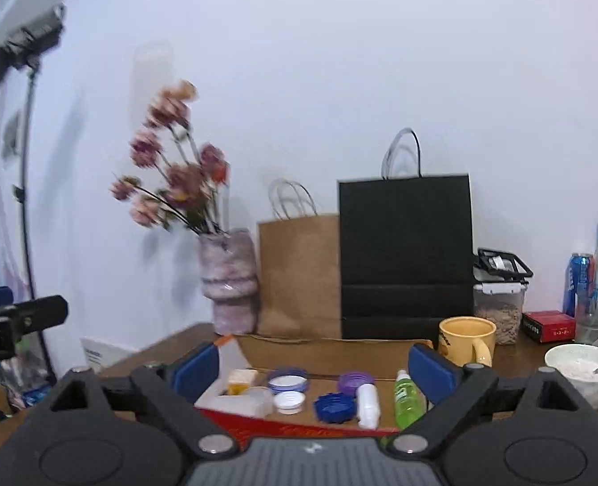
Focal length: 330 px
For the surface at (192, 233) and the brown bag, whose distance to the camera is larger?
The surface at (192, 233)

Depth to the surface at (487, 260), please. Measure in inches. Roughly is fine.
21 inches

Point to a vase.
(230, 281)

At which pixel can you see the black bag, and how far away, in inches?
(406, 259), 23 inches

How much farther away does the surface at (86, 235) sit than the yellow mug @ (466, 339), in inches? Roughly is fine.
26 inches

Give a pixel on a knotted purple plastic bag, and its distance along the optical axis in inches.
Not in view

